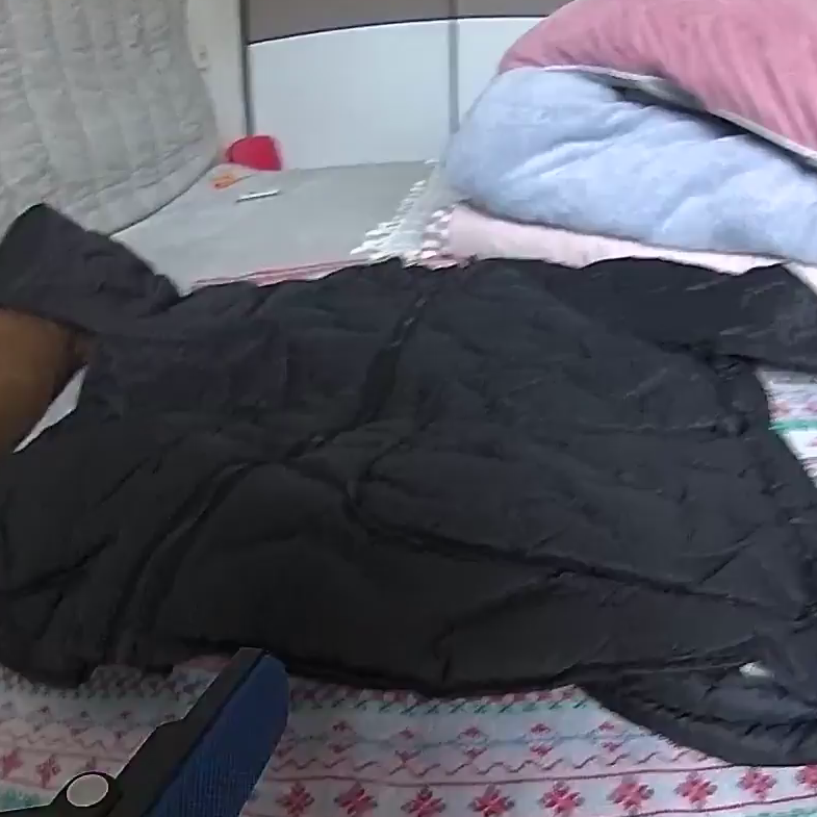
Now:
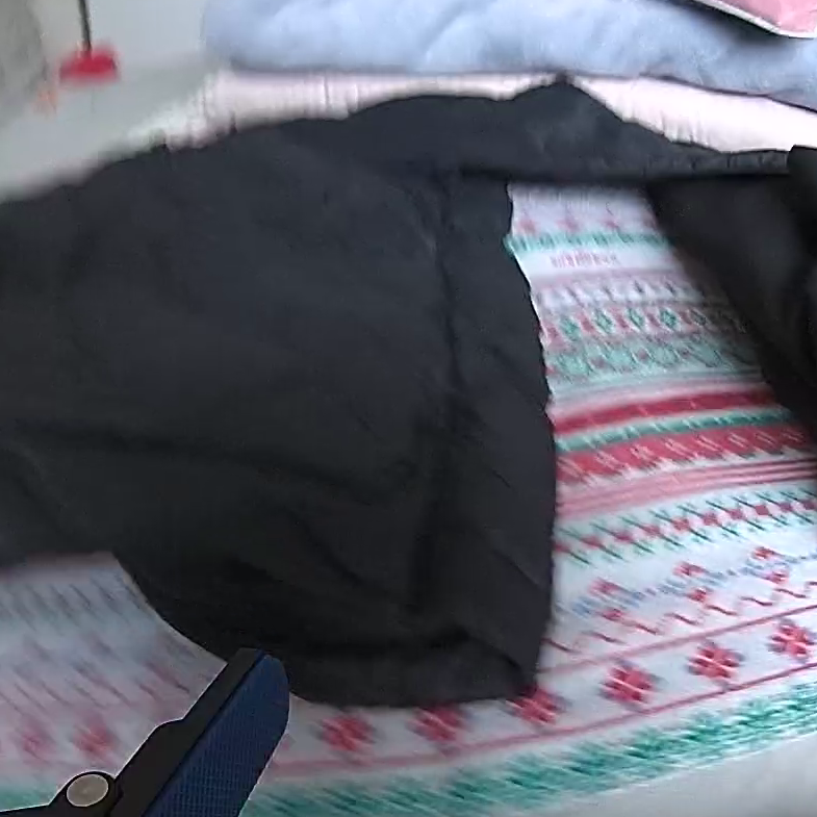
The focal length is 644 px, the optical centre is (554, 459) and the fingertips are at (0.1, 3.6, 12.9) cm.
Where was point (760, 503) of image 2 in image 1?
out of view
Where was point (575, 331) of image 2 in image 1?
out of view
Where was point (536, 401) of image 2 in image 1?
out of view
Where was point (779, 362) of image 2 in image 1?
out of view
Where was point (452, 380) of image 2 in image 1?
[795, 543]
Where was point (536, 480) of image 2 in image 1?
out of view
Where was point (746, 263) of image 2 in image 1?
out of view
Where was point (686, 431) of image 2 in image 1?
out of view
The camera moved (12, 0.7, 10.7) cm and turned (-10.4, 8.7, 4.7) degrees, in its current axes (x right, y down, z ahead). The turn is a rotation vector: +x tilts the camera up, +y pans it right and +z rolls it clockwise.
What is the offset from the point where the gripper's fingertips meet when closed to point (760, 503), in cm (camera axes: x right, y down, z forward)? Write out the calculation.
Same point in image 1: out of view, so can't triangulate
Estimated depth: about 25.0 cm
Right of the camera: about 8.3 cm
Down from the camera: about 1.8 cm
Offset = (right, down, depth) - fingertips = (8.3, 1.8, 25.0) - (0.1, 3.6, 12.9) = (8.2, -1.8, 12.1) cm
If I closed now, would that point be between the fingertips? no
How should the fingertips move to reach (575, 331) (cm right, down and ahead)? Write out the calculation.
Same point in image 1: out of view, so can't triangulate
Estimated depth: about 32.6 cm
Right of the camera = (x - centre x) * depth / focal length = (575 - 554) * 32.6 / 644 = 1.1 cm
Down from the camera = (y - centre y) * depth / focal length = (331 - 459) * 32.6 / 644 = -6.5 cm
Offset = (right, down, depth) - fingertips = (1.1, -6.5, 32.6) - (0.1, 3.6, 12.9) = (1.0, -10.1, 19.7) cm
If I closed now, would that point be between the fingertips? no
